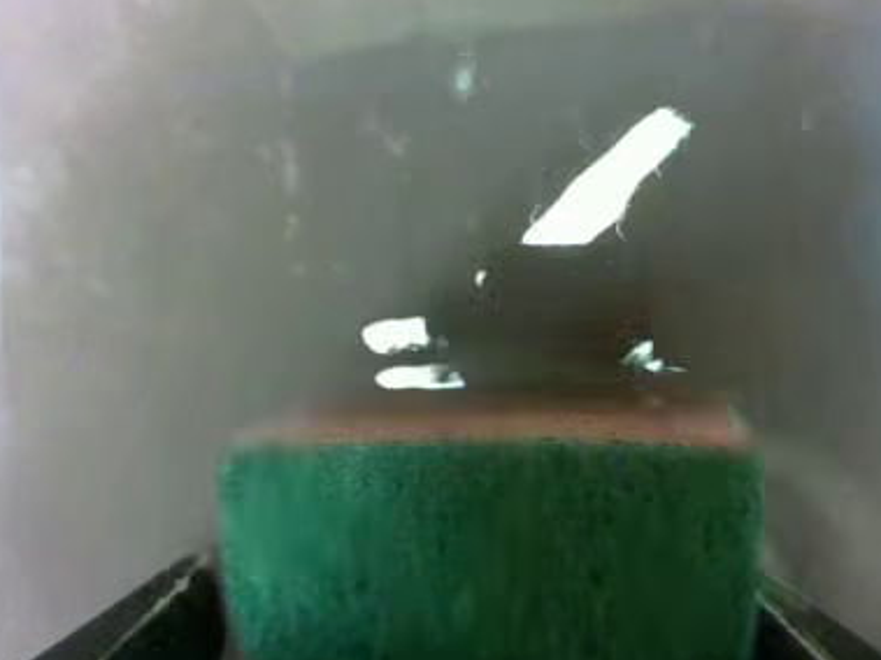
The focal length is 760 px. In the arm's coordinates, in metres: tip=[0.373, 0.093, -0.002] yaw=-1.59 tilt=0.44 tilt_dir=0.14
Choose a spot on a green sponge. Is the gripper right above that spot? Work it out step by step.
Green sponge: pixel (489, 572)
Spot straight below the gripper: (459, 599)
Gap right in the image ≈ 0.005 m
Gap up in the image ≈ 0.012 m
Image right, in the arm's axes = (cos(yaw), sin(yaw)) = (cos(-1.59), sin(-1.59)) = (-0.019, -1.000)
Image up, in the arm's axes = (-sin(yaw), cos(yaw)) = (1.000, -0.019)
Move = gap right · image right + gap up · image up = 0.005 · (-0.019, -1.000) + 0.012 · (1.000, -0.019) = (0.012, -0.005) m
Goal = tip + move = (0.373, 0.093) + (0.012, -0.005) = (0.385, 0.088) m
Distance to move = √(0.012² + (-0.005)²) = 0.013 m
Lined up (within 0.02 m)? 0.013 < 0.02, so yes
